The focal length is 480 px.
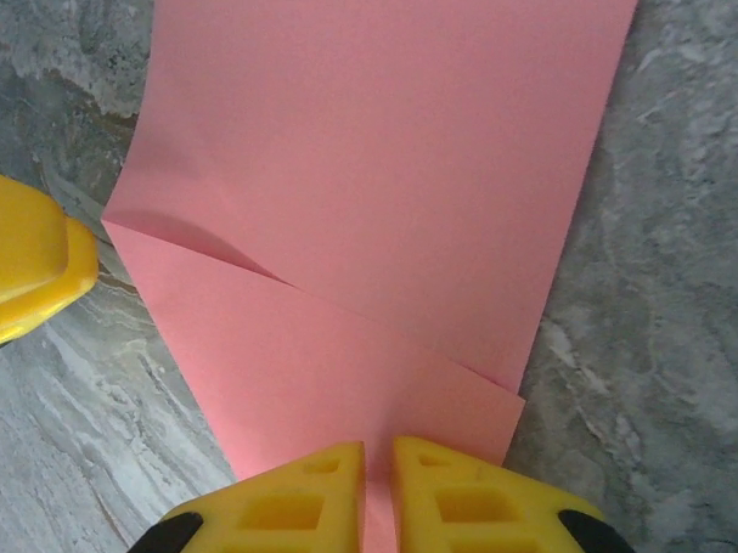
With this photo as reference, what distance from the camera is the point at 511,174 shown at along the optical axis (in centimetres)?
7.7

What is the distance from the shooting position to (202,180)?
107 millimetres

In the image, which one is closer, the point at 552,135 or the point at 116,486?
the point at 552,135

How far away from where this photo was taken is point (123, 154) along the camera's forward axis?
11.9 centimetres

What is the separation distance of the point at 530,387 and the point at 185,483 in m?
0.10

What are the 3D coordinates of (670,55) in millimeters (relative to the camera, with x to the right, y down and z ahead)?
(42, -31, 65)

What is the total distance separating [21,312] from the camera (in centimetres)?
10.1

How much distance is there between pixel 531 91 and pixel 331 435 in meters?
0.07

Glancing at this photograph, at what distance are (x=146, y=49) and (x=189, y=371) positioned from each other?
0.253 ft

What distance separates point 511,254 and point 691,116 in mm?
31

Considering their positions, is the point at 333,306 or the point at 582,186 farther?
the point at 333,306

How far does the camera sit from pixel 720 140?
0.06 m

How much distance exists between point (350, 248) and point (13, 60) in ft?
0.39

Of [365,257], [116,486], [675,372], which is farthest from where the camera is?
[116,486]

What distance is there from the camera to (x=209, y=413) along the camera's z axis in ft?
0.38

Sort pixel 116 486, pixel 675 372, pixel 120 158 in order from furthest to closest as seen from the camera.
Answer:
pixel 116 486 > pixel 120 158 > pixel 675 372

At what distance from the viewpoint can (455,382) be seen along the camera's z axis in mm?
85

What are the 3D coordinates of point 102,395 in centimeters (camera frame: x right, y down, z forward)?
(-7.8, 3.5, 13.8)

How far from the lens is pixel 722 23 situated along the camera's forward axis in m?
0.06

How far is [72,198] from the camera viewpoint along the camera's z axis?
5.18 inches

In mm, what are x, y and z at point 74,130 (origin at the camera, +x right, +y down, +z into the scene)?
(-78, -39, 127)

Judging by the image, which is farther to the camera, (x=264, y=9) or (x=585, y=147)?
(x=264, y=9)
